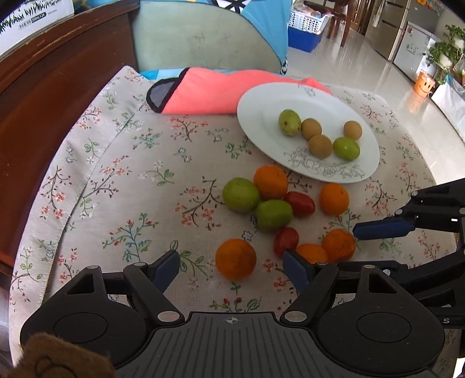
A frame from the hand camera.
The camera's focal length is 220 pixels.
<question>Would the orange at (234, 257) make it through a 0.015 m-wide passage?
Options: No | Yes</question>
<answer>No</answer>
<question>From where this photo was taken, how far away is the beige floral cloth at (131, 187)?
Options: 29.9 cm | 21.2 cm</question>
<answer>21.2 cm</answer>
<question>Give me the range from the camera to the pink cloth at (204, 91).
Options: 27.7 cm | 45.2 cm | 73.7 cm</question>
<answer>27.7 cm</answer>
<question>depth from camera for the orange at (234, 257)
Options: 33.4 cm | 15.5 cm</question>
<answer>15.5 cm</answer>
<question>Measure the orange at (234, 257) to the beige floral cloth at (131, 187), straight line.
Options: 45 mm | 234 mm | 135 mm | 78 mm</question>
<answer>135 mm</answer>
